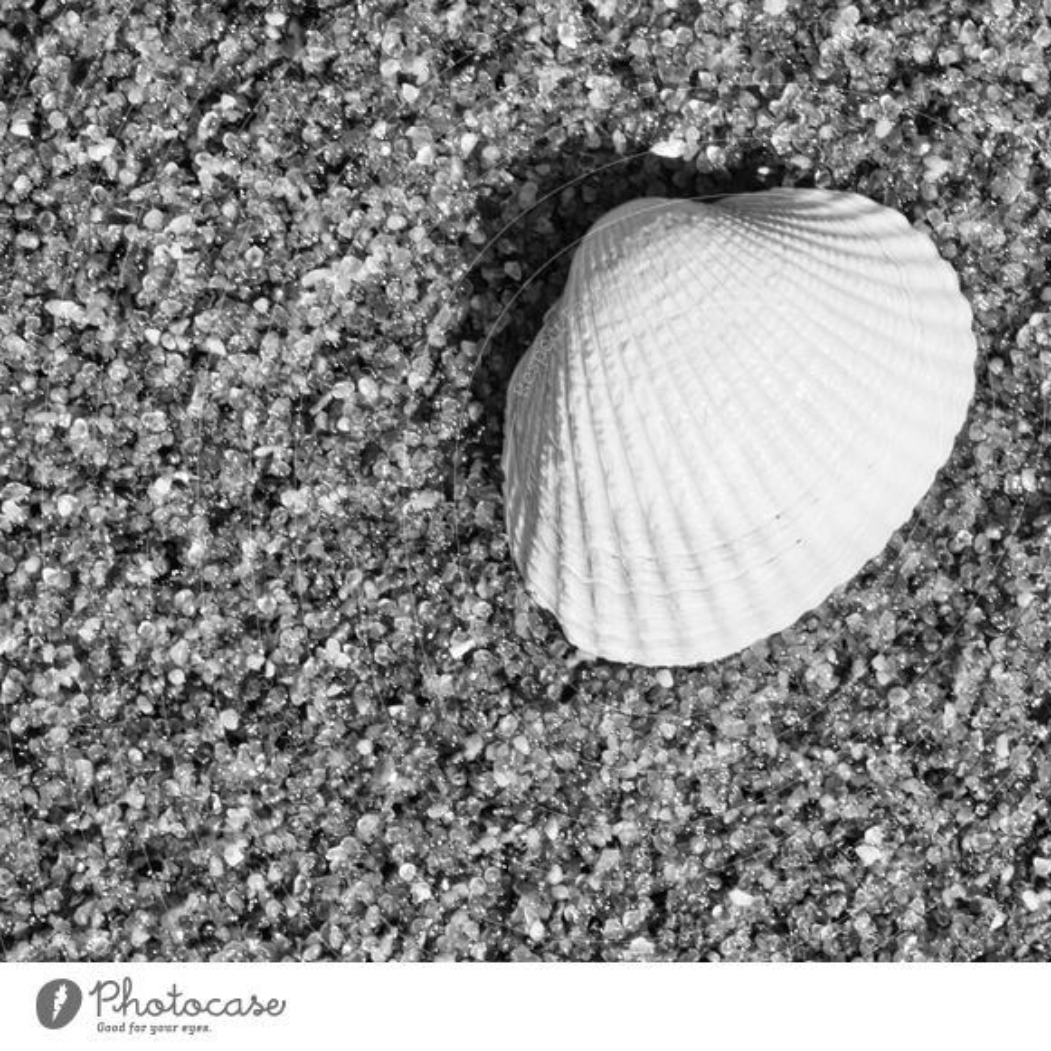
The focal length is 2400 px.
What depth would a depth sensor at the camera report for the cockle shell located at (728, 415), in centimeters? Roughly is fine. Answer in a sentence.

The depth is 13 centimetres.

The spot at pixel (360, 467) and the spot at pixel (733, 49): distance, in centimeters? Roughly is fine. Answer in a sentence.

My estimate is 3 centimetres.

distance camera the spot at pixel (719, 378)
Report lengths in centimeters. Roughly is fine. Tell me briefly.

Approximately 13 centimetres.

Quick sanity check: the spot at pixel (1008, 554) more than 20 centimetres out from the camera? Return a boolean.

false

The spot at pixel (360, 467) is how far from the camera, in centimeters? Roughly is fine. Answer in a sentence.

That's 14 centimetres.

